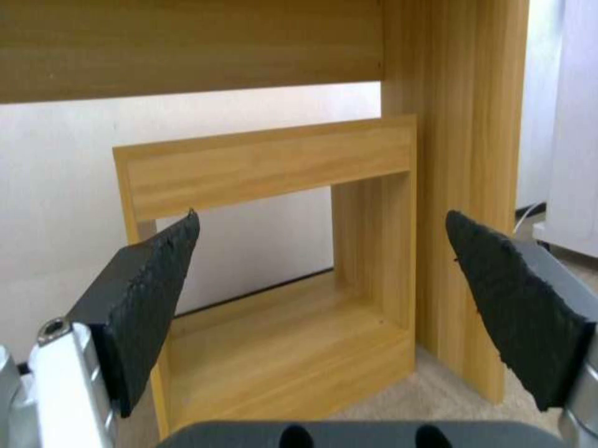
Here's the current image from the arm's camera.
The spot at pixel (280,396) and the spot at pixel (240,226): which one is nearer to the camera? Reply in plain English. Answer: The nearer to the camera, of the spot at pixel (280,396) and the spot at pixel (240,226), is the spot at pixel (280,396).
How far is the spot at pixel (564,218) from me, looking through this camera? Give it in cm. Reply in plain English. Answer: In this image, the depth of the spot at pixel (564,218) is roughly 116.9 cm.
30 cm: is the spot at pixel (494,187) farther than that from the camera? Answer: yes
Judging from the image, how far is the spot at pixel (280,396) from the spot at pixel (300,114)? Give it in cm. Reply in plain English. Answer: Taking depth into account, the spot at pixel (280,396) and the spot at pixel (300,114) are 72.5 cm apart.
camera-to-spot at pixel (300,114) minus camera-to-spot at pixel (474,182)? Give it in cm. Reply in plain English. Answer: The camera's distance to the spot at pixel (300,114) is greater than its distance to the spot at pixel (474,182) by 46.6 cm.
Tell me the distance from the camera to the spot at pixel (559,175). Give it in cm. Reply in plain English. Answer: The scene depth at the spot at pixel (559,175) is 116.9 cm.
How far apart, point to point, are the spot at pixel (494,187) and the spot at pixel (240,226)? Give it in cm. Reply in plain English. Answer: Going straight from the spot at pixel (494,187) to the spot at pixel (240,226) covers 76.8 cm.
